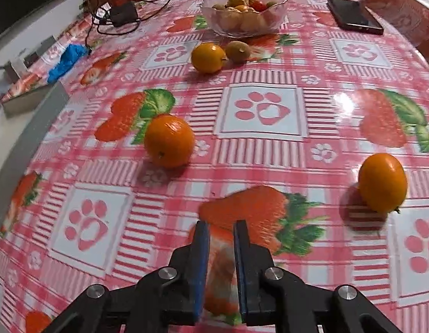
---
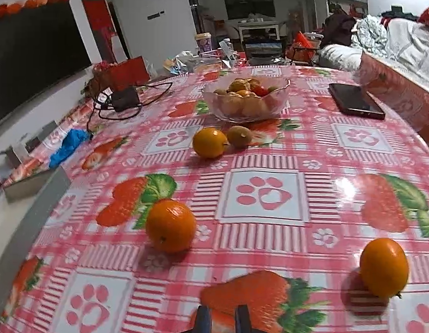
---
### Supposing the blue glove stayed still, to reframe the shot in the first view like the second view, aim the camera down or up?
up

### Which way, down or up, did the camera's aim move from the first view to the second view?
up

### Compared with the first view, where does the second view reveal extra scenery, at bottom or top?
top

